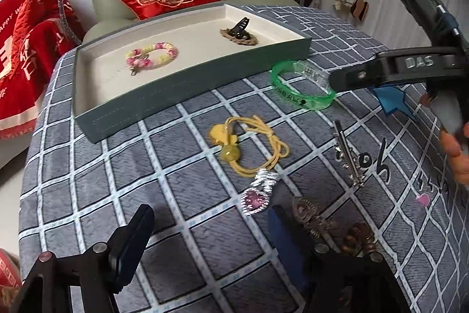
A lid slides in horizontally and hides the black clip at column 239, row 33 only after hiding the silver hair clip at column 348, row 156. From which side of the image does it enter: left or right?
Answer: right
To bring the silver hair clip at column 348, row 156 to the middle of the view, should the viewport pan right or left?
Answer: right
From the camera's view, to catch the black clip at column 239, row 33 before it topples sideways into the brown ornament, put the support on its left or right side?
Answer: right
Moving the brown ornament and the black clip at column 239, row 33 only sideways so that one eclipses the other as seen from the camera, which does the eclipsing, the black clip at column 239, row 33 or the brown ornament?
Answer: the brown ornament
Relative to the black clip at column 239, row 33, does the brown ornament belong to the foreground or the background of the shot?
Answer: the foreground
